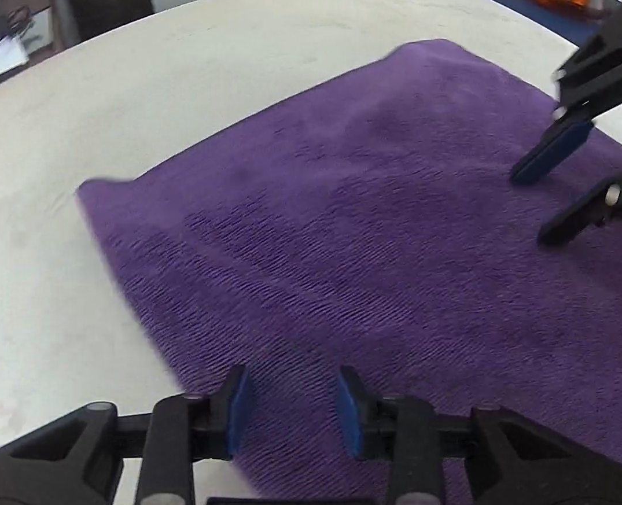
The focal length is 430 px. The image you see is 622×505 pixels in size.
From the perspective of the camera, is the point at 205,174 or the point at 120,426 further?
the point at 205,174

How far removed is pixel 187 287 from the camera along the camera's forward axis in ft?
0.591

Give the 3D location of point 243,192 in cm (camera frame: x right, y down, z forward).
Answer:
(-3.4, -3.0, 21.5)

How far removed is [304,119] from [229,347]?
0.151 m

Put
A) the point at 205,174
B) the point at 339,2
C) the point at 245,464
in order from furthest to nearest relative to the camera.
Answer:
1. the point at 339,2
2. the point at 205,174
3. the point at 245,464

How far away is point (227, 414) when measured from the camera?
0.095 metres

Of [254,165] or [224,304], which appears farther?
[254,165]

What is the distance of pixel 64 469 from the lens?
0.193ft

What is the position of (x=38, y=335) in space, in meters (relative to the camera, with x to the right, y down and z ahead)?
(-0.127, 0.037, 0.170)

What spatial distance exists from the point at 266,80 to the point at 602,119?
25.9 cm

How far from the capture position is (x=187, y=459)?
70mm

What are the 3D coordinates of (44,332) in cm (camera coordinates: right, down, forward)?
(-12.3, 3.6, 17.0)

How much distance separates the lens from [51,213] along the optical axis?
0.219m

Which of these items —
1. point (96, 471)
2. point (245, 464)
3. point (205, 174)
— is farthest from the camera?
point (205, 174)

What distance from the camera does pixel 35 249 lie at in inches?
7.98

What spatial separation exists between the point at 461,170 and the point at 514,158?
1.56 inches

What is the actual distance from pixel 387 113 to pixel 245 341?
166mm

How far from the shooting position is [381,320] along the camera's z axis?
0.552 feet

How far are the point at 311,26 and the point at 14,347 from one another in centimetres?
33.4

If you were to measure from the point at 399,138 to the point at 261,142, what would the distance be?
7.9cm

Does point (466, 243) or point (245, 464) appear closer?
point (245, 464)

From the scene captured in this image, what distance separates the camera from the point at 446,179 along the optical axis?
21.7 centimetres

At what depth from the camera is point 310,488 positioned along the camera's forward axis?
5.00 inches
